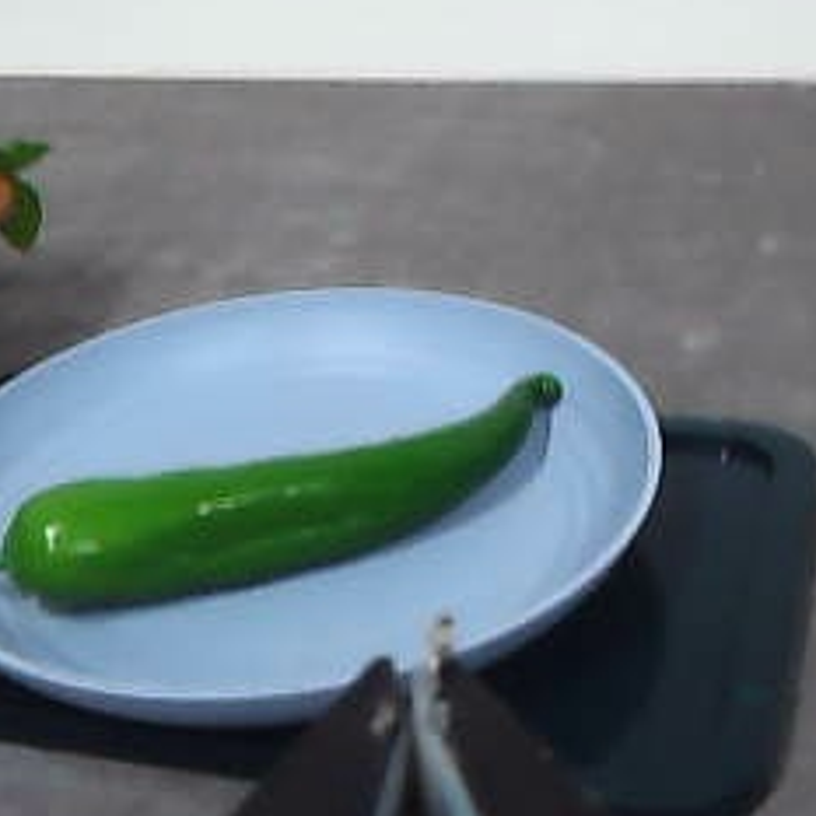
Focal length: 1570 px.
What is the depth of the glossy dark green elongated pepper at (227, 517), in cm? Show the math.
True size ≈ 14.0 cm
Opposite edges: (1, 570), (516, 450)
Size in pixels = √((516 - 1)² + (570 - 450)²) = 529 px
Depth = focal length · true size / size in pixels = 1570 · 14.0 / 529 = 41.6 cm
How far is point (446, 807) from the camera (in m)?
0.10
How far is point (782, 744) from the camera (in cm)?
34.9
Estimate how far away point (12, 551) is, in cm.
39.3
